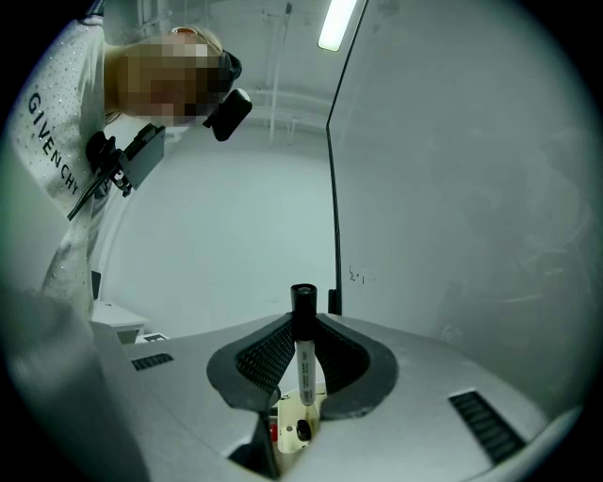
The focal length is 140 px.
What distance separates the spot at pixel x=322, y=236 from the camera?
It's 1381 millimetres away.

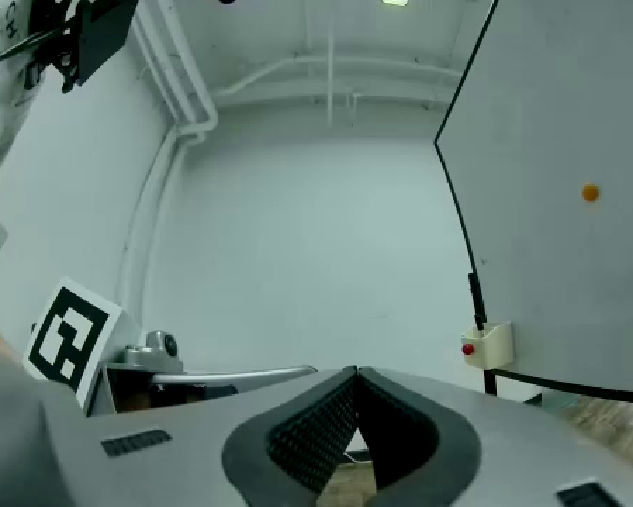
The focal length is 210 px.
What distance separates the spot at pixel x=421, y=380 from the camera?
It's 77 millimetres away.

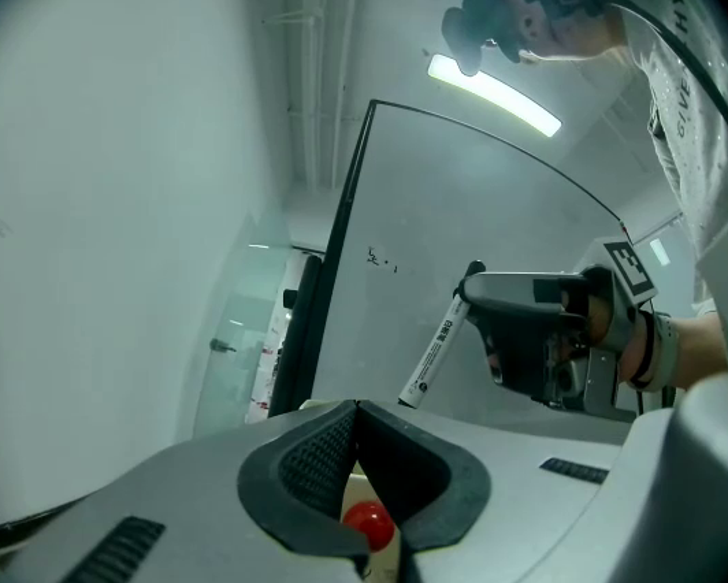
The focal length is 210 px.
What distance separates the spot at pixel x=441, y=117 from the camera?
It's 514 millimetres away.

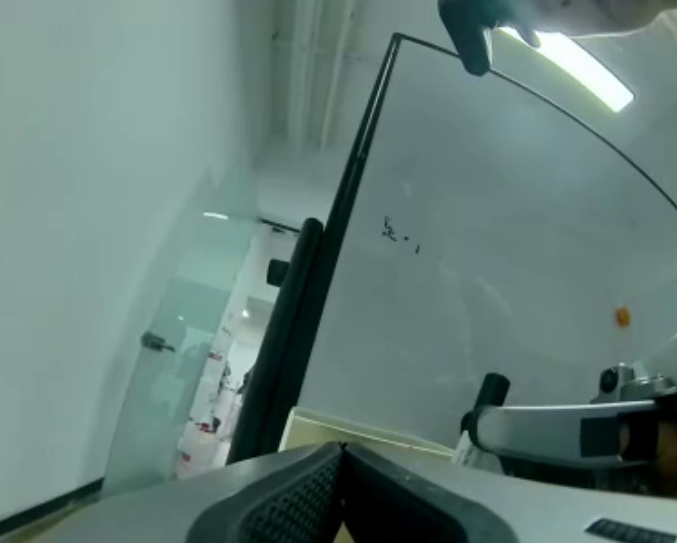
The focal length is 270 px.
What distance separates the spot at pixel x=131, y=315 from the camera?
It's 1221 millimetres away.

